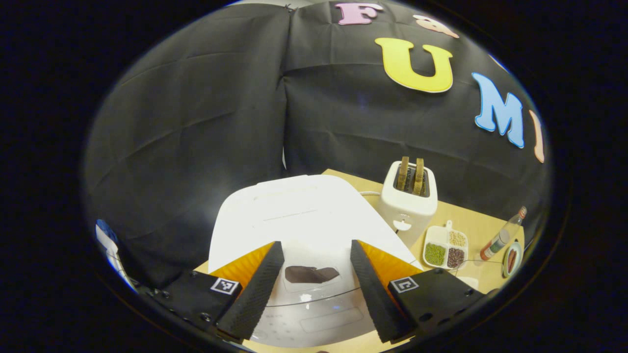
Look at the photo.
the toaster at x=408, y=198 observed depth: 12 in
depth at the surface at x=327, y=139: 30 in
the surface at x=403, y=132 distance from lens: 22 in
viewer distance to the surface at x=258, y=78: 23 in
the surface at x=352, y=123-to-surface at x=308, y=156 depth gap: 8 in
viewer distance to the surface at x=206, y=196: 25 in
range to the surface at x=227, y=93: 21 in
